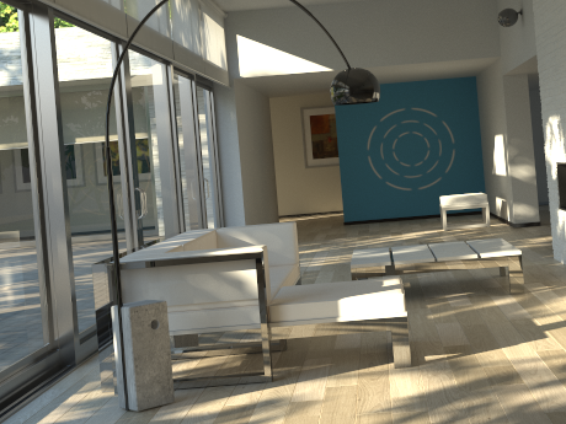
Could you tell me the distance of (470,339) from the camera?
606 cm

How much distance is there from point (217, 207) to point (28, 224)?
302 inches

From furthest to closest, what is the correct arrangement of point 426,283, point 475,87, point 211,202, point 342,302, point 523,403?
point 475,87
point 211,202
point 426,283
point 342,302
point 523,403

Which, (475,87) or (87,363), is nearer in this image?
(87,363)

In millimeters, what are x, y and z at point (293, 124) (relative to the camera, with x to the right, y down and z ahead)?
(207, -1700, 21197)

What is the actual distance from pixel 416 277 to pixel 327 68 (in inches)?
202

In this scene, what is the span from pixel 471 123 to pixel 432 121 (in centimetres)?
63

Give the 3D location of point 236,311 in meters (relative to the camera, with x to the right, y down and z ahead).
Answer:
(-0.23, 0.49, 5.52)

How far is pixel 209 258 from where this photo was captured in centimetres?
542

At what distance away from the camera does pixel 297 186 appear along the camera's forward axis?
2126 cm

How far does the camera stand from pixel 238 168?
1401 cm

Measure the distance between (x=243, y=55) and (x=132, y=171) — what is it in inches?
237

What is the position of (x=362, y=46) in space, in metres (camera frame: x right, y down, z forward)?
(1.01, -2.12, 13.79)

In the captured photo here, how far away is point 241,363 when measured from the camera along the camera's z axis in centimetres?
604

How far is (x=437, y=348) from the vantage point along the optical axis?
5.90 m

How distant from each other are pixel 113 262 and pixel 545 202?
44.7 ft

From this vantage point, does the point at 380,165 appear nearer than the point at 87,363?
No

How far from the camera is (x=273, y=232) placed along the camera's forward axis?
7475 mm

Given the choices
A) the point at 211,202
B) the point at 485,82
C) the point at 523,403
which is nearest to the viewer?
the point at 523,403

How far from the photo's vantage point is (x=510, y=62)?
12827 millimetres

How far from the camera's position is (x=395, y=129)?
17.2 m

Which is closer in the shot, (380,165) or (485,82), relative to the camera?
(485,82)

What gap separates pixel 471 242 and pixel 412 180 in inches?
338
